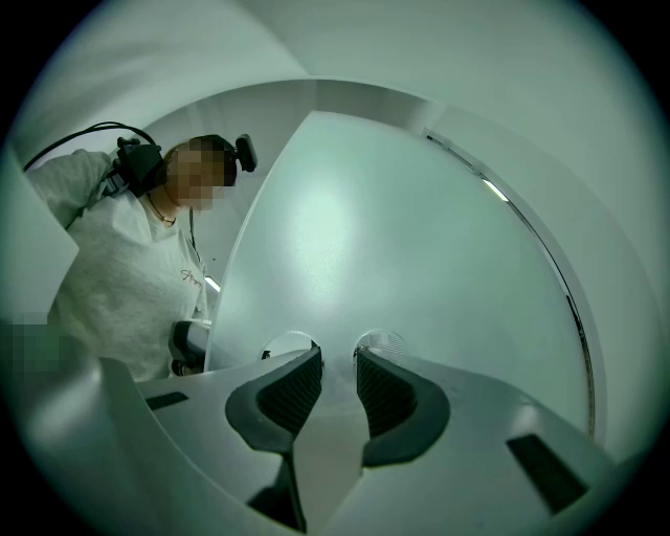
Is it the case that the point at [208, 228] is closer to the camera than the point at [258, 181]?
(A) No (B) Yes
(A) No
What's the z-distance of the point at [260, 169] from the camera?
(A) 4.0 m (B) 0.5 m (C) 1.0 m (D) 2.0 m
(D) 2.0 m
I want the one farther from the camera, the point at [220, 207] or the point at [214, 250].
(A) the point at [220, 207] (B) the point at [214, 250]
(B) the point at [214, 250]
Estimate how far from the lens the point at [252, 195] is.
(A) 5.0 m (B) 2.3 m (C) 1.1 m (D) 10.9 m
(B) 2.3 m
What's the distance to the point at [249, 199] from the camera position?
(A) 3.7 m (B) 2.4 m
(B) 2.4 m
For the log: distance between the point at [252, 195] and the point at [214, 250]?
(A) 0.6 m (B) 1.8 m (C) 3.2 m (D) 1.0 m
(B) 1.8 m
